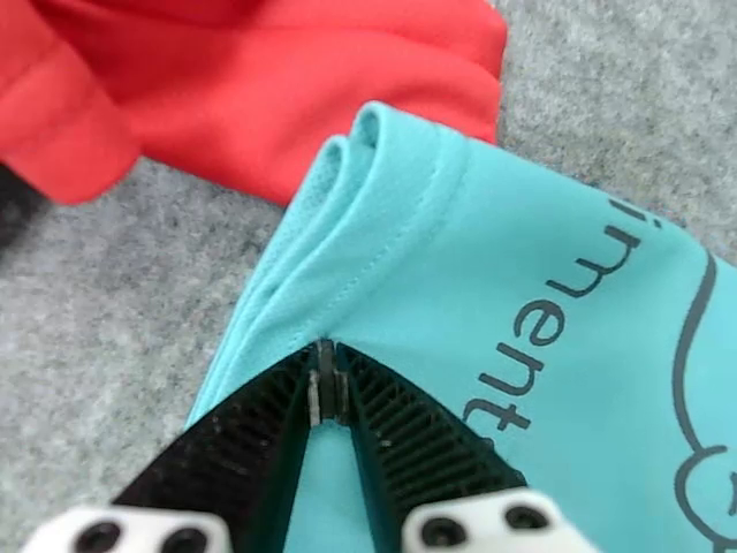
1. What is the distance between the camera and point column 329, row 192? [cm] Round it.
11
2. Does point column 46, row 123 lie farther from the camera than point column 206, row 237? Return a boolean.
False
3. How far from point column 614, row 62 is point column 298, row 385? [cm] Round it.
11
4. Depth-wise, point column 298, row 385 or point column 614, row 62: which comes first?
point column 298, row 385
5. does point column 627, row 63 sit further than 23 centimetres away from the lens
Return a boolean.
False
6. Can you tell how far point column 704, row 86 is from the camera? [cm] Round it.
14
